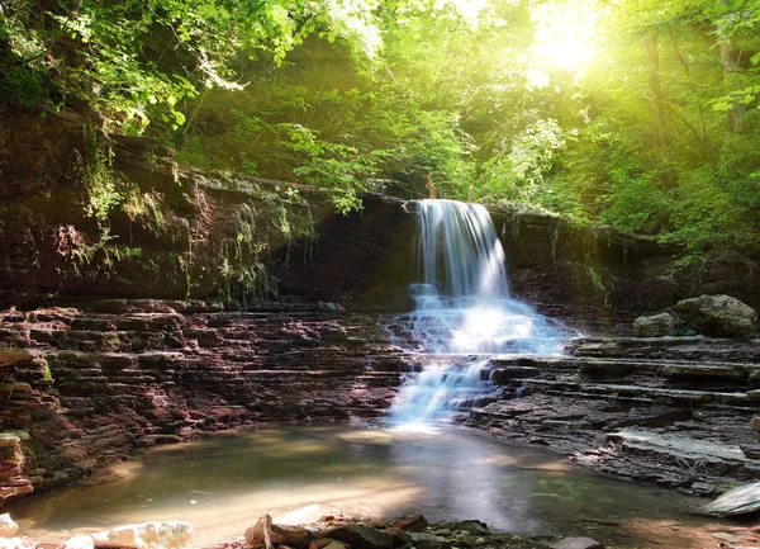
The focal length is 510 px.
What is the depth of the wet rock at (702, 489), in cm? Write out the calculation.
Endpoints: (689, 487), (715, 490)
Real size ≈ 24.9 cm
Size in pixels = √((715 - 689)² + (490 - 487)²) = 26 px
Distance = focal length · real size / size in pixels = 510 · 24.9 / 26 = 488.4 cm
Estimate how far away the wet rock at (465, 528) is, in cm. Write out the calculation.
Endpoints: (434, 529), (490, 529)
Real size ≈ 41.4 cm
Size in pixels = 490 - 434 = 56 px
Distance = focal length · real size / size in pixels = 510 · 41.4 / 56 = 377.0 cm
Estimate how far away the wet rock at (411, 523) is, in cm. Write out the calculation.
Endpoints: (394, 524), (428, 524)
Real size ≈ 24.2 cm
Size in pixels = 428 - 394 = 34 px
Distance = focal length · real size / size in pixels = 510 · 24.2 / 34 = 363.0 cm
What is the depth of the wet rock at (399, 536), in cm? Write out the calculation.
Endpoints: (385, 530), (411, 544)
Real size ≈ 18.9 cm
Size in pixels = √((411 - 385)² + (544 - 530)²) = 30 px
Distance = focal length · real size / size in pixels = 510 · 18.9 / 30 = 321.3 cm
